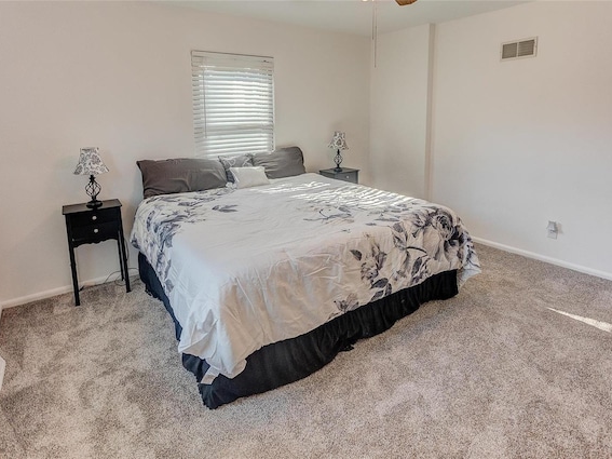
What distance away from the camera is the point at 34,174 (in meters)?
3.10

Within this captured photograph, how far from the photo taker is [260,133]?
4250mm

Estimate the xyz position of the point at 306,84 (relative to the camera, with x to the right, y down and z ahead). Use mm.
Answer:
(3, -1552, 4452)

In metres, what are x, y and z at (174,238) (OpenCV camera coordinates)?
(-0.77, 0.05, 2.45)

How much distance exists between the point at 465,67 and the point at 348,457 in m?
3.77

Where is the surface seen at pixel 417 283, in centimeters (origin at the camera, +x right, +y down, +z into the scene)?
(73, 35, 268)

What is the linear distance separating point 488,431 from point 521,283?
5.96ft

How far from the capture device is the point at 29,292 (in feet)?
10.6

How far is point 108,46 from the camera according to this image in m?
3.25

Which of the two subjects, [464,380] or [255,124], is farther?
[255,124]

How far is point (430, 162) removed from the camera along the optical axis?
462 centimetres

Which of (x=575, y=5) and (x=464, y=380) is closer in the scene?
(x=464, y=380)

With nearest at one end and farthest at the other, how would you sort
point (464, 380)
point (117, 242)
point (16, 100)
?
point (464, 380)
point (16, 100)
point (117, 242)

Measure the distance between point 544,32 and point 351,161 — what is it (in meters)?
2.37

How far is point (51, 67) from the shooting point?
306 centimetres

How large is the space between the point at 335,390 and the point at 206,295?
0.80 meters

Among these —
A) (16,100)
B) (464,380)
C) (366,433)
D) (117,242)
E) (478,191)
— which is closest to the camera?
(366,433)

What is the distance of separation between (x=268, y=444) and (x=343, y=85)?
402cm

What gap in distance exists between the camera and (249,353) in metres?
1.93

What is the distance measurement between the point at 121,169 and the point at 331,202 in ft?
5.85

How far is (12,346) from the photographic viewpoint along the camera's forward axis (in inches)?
101

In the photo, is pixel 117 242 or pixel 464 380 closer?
pixel 464 380

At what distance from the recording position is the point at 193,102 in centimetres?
374
